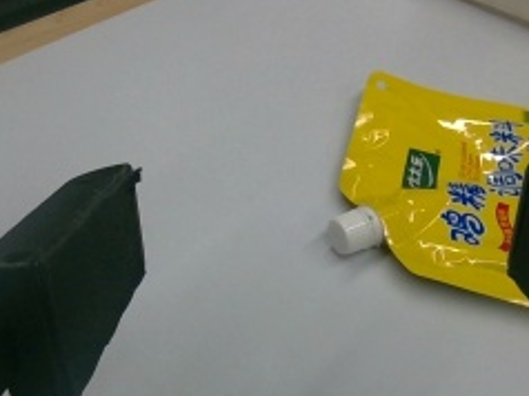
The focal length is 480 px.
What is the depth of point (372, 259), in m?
0.245
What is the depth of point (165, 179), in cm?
27.5
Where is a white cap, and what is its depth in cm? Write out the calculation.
Pixel: (356, 230)
Edge pixels: (328, 239), (380, 222)
Apparent size = sqrt((380 - 328)^2 + (239 - 222)^2) = 55 px
Real size ≈ 2.7 cm
Depth = focal length * real size / apparent size = 480 * 2.7 / 55 = 23.6 cm
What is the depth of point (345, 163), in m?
0.276
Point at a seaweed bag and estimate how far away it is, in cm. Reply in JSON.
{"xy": [443, 147], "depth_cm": 28.8}
